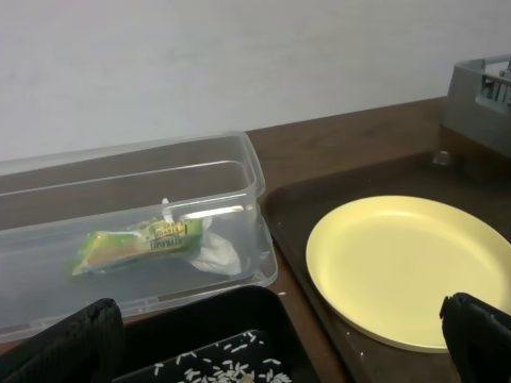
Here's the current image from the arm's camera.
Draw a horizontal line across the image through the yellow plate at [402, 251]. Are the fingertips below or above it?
Below

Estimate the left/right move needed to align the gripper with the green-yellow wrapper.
6.4 inches left

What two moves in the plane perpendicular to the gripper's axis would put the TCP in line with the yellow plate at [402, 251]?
4.8 inches right, then 5.1 inches down

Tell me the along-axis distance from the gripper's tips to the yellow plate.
Roughly 8.1 inches

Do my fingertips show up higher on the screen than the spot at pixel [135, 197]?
No

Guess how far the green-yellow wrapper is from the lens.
Roughly 13.1 inches

